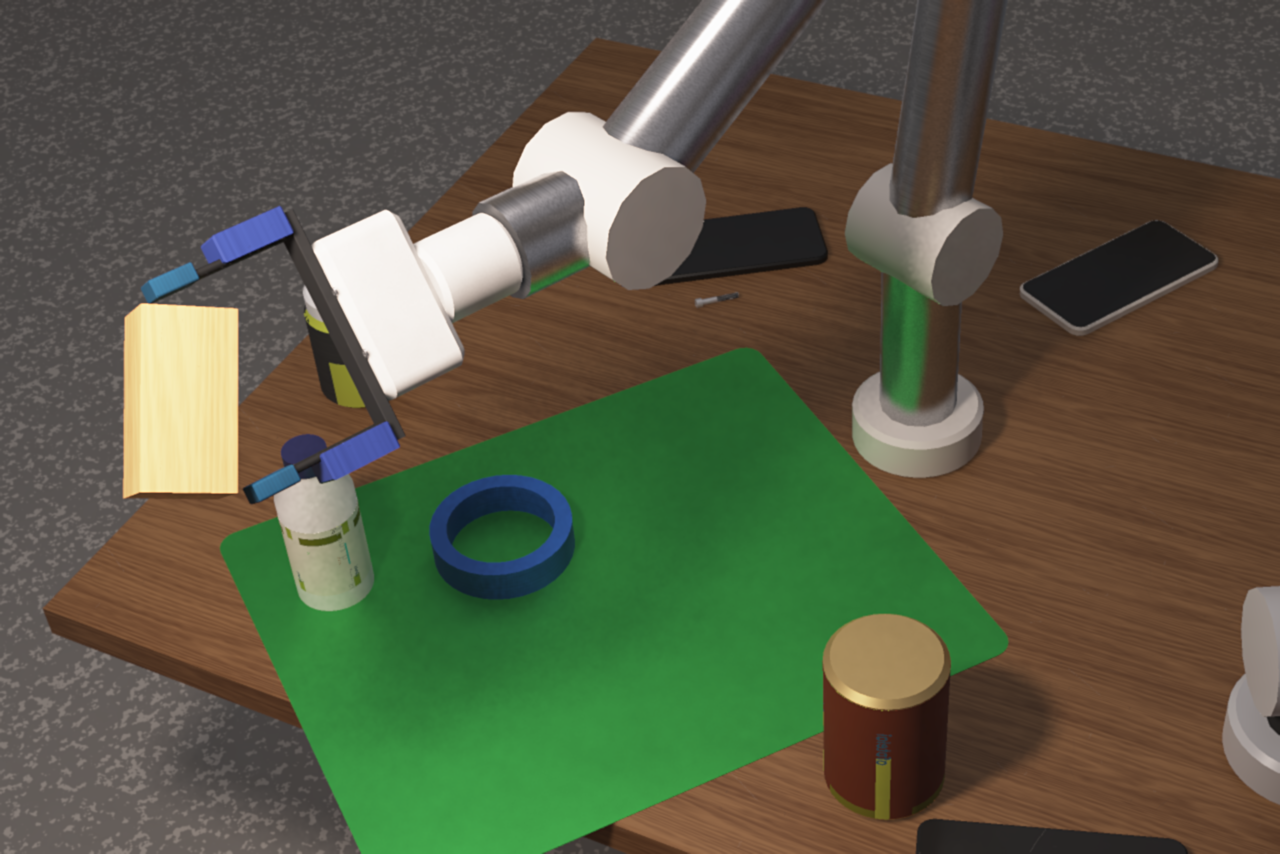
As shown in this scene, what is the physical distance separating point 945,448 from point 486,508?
0.33m

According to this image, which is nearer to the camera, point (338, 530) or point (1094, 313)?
point (338, 530)

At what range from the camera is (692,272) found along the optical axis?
160.5 cm

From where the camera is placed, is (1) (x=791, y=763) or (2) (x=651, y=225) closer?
(2) (x=651, y=225)

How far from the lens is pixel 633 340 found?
1557mm

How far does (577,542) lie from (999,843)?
14.88 inches

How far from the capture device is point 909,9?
3108 millimetres

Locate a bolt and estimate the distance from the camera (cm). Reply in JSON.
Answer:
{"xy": [715, 299], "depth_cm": 158.0}

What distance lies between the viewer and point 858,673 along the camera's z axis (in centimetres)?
113.9

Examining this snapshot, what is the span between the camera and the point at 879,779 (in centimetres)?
116.5

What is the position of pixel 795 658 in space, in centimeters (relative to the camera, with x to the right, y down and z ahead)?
(10.2, 15.2, 129.6)

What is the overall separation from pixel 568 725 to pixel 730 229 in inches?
21.01

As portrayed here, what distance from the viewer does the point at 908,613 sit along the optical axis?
131.9 cm

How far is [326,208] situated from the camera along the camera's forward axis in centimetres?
280.4

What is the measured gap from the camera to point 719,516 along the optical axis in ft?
4.60

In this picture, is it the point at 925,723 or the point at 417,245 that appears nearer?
the point at 417,245

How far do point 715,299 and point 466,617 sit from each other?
37.6 cm

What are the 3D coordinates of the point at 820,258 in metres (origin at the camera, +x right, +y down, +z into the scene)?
(0.147, -0.137, 1.609)
